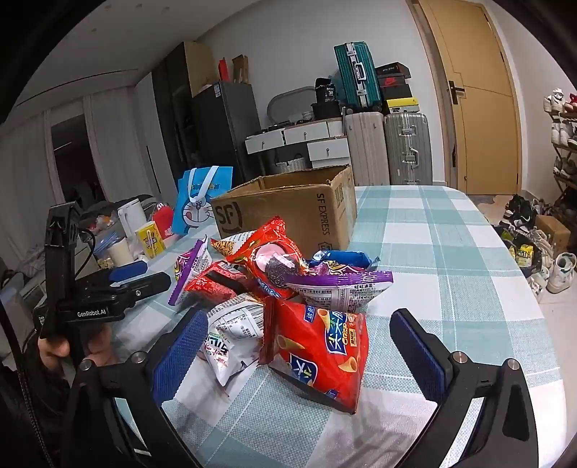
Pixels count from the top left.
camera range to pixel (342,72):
4.6 feet
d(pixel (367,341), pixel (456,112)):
7.6 feet
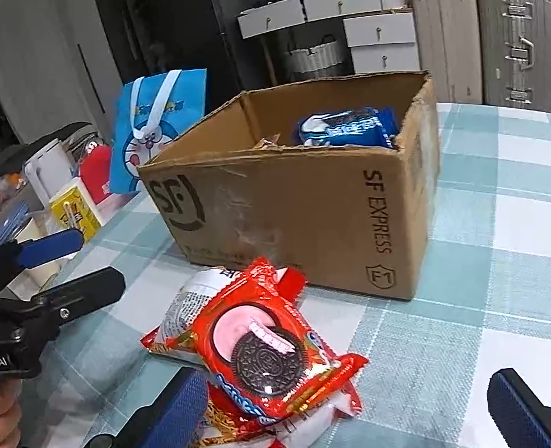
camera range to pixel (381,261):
0.6 feet
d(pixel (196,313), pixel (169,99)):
1.9 feet
